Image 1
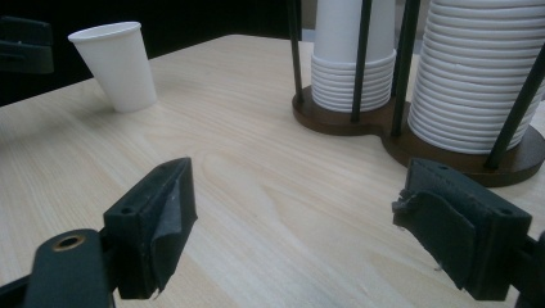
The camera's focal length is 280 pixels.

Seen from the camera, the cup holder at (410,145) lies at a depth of 8.0 inches.
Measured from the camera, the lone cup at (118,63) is 11.9 inches away.
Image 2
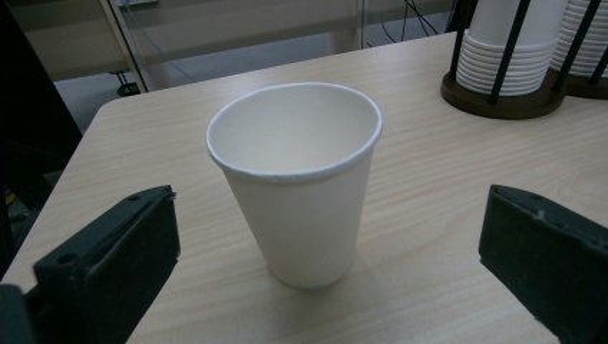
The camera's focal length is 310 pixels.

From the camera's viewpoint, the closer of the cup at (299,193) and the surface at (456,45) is the cup at (299,193).
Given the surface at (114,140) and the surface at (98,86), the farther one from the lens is the surface at (98,86).
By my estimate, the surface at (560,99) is 10.9 inches from the camera.
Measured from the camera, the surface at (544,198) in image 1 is 6.6 inches away.
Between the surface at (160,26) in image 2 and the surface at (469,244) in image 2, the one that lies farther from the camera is the surface at (160,26) in image 2.
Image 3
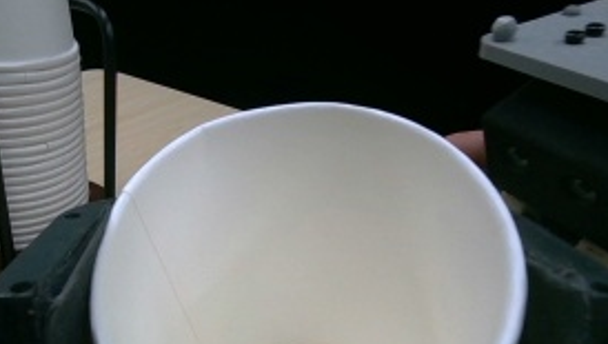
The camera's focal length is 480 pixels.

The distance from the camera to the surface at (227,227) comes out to 4.1 inches.
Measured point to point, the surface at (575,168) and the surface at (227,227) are 3.4 inches apart.
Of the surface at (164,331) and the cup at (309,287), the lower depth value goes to the surface at (164,331).
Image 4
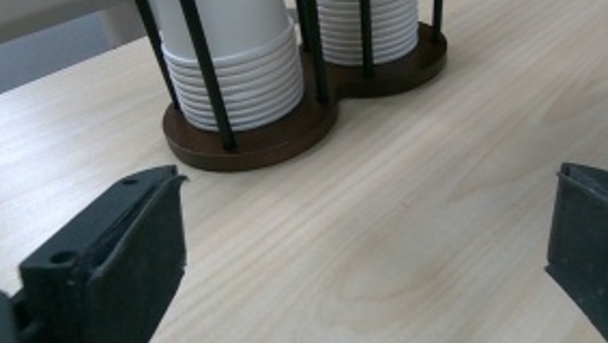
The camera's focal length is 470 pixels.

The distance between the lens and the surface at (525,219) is 7.8 inches.
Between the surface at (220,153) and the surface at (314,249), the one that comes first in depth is the surface at (314,249).
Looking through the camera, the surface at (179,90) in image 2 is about 15.8 inches away.
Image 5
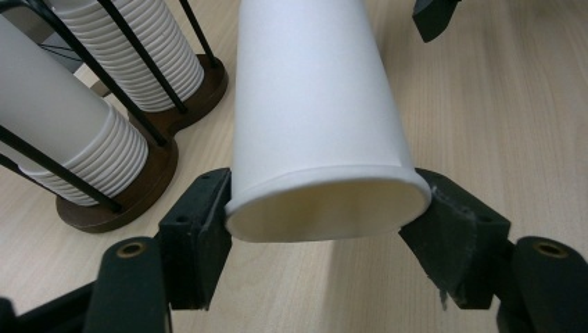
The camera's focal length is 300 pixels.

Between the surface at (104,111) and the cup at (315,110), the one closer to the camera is the cup at (315,110).
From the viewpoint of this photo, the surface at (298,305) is 6.5 inches away.
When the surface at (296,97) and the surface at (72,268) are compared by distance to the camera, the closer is the surface at (296,97).
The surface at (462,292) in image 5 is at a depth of 2.7 inches.
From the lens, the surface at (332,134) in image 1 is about 9.7 inches away.
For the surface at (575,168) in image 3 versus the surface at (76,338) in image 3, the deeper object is the surface at (575,168) in image 3.
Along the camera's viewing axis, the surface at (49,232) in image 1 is 7.4 inches out.
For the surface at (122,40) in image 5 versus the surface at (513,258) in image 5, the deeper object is the surface at (122,40) in image 5.
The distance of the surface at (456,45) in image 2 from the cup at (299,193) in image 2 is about 11.2 inches.
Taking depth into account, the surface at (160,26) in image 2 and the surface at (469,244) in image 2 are 62.7 inches apart.
